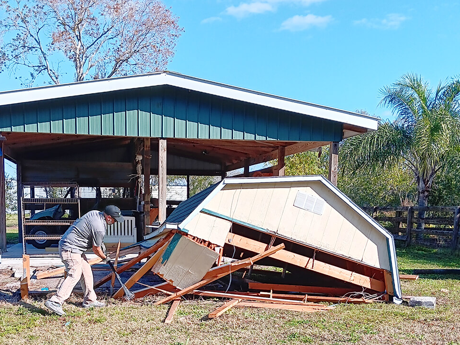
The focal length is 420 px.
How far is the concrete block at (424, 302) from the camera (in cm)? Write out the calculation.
Endpoints: (409, 301), (435, 303)
True span: about 37.9 cm
Span in the image = sqrt((435 - 409)^2 + (303 - 301)^2) = 26 px
Depth = focal length * true span / span in the image = 420 * 37.9 / 26 = 612.2 cm
